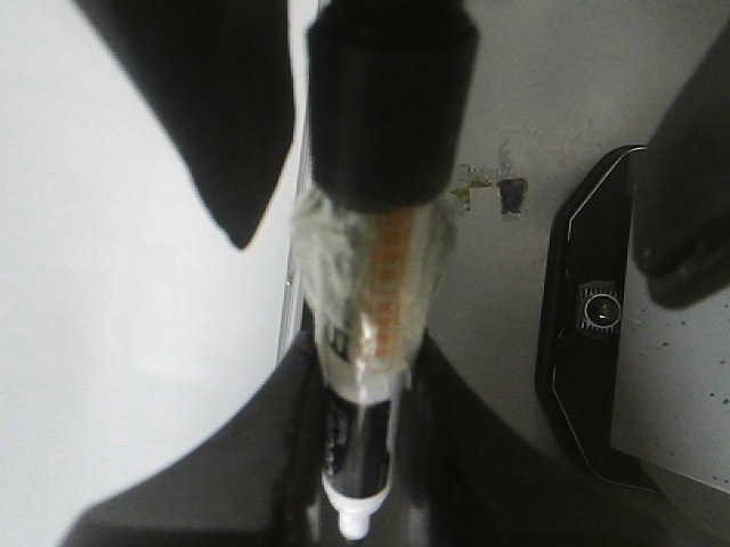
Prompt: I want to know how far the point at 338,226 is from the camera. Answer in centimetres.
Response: Around 8.7 cm

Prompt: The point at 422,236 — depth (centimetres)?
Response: Around 8.8 cm

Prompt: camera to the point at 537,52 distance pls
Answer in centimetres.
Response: Around 99.0 cm

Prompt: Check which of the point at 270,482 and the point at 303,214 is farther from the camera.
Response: The point at 303,214

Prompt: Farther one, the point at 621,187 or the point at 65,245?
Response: The point at 621,187

